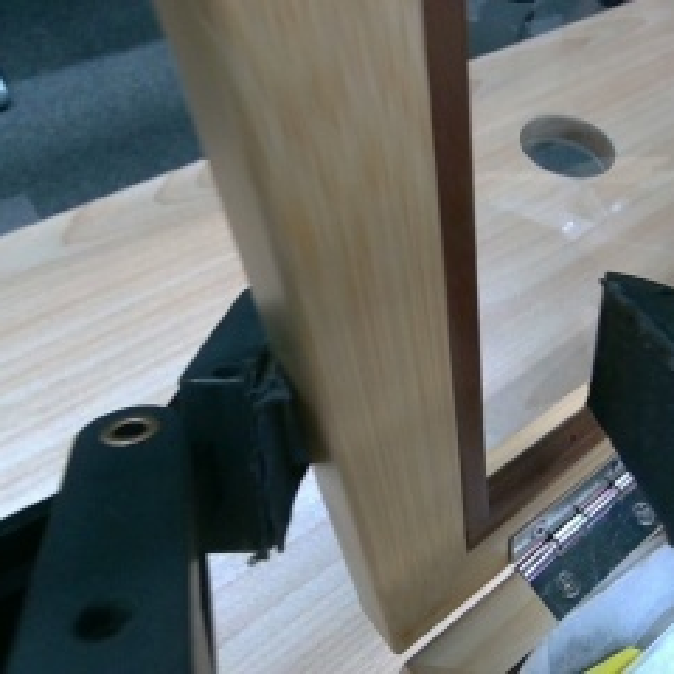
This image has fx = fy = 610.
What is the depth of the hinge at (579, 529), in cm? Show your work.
Physical span: about 1.8 cm
Edge pixels: (558, 503), (611, 569)
Apparent span = sqrt((611 - 558)^2 + (569 - 503)^2) = 85 px
Depth = focal length * physical span / apparent span = 610 * 1.8 / 85 = 12.9 cm
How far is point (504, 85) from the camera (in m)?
0.343
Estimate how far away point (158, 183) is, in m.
0.274
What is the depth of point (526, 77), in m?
0.349
